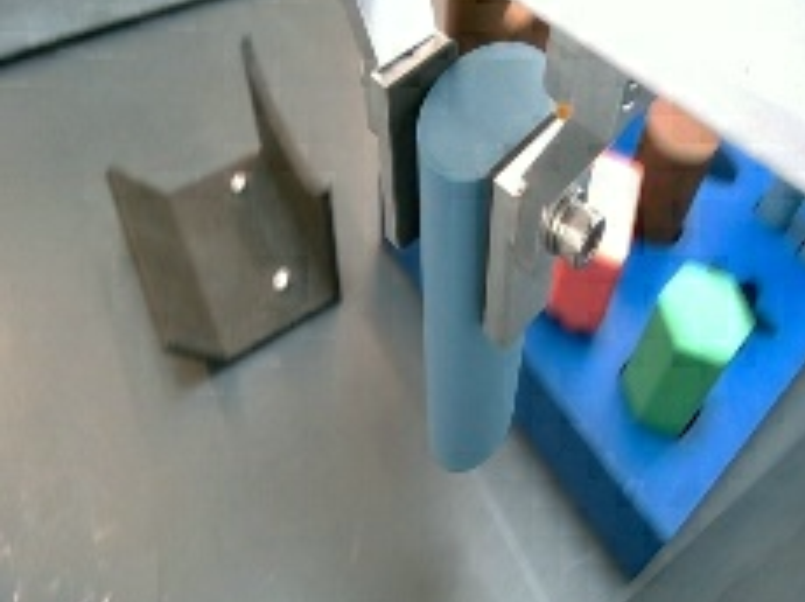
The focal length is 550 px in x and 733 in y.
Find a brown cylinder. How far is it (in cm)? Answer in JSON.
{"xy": [677, 152], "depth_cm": 28.6}
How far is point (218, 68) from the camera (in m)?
0.449
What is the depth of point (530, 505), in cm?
30.7
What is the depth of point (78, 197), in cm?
38.3
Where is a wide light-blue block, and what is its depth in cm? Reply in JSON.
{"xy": [481, 110], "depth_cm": 12.7}
